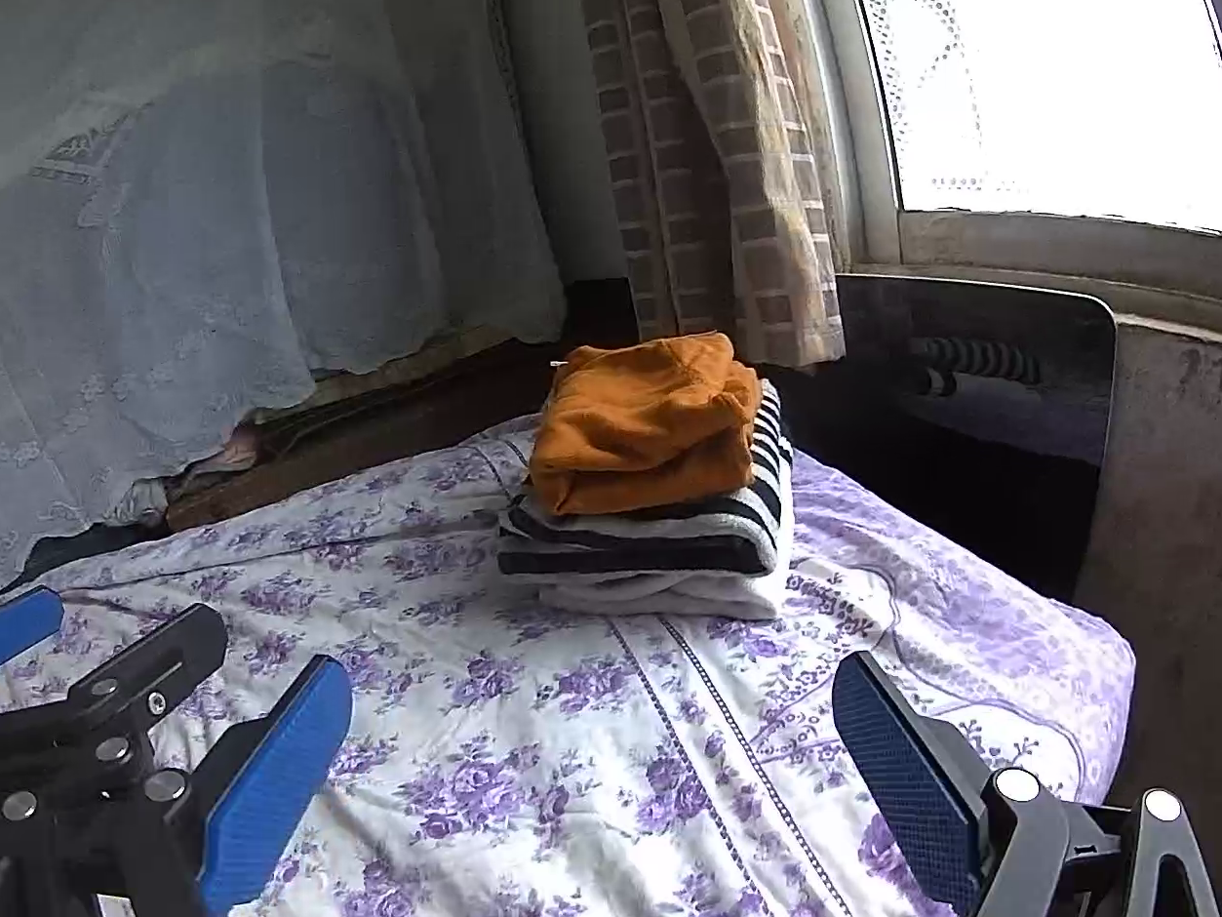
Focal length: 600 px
What should the robot do to move the orange garment at pixel (641, 427) to where the black-and-white striped garment at pixel (723, 533) is? Give the distances along the camera's left/right, up/down and forward/back.
Options: 49 mm to the right; 66 mm up; 15 mm back | 49 mm to the left; 66 mm down; 15 mm back | 49 mm to the left; 66 mm up; 15 mm back | 49 mm to the right; 66 mm down; 15 mm back
49 mm to the right; 66 mm down; 15 mm back
Check this for me: is the orange garment at pixel (641, 427) narrower than 80 mm?
Options: Yes | No
No
